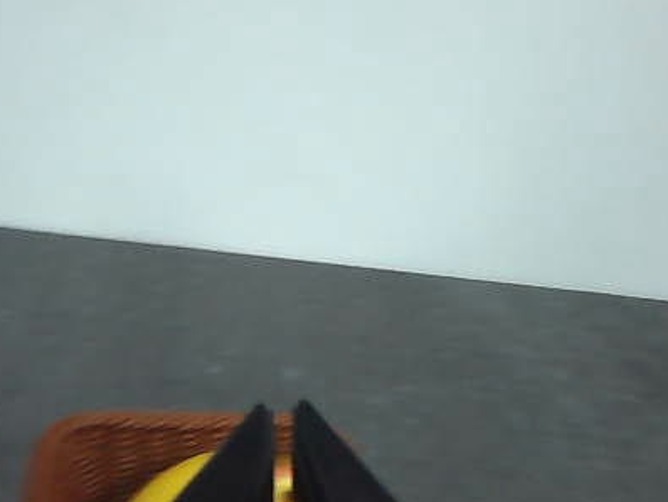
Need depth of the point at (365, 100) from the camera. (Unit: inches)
Depth: 28.6 inches.
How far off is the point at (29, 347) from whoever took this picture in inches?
23.3 inches, roughly.
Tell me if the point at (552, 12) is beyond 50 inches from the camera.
no
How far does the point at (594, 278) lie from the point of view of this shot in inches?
The depth is 35.3 inches.
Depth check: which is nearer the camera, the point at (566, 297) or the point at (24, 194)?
The point at (24, 194), it seems.
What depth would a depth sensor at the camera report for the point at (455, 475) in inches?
Maybe 23.0 inches.
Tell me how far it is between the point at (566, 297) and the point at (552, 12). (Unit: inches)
They're about 12.9 inches apart.
